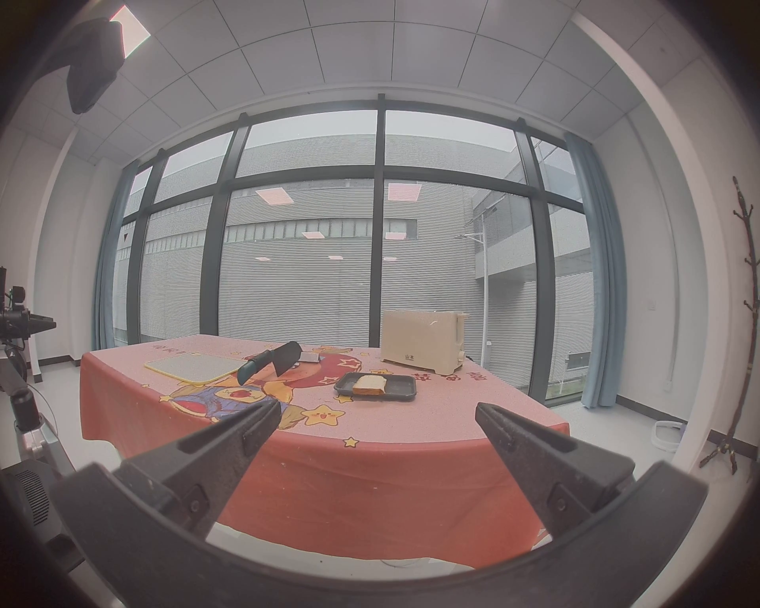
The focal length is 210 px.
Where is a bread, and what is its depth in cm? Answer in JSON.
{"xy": [369, 385], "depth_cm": 37.0}
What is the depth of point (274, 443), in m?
0.220
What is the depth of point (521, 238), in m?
1.570
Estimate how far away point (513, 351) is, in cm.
158.8
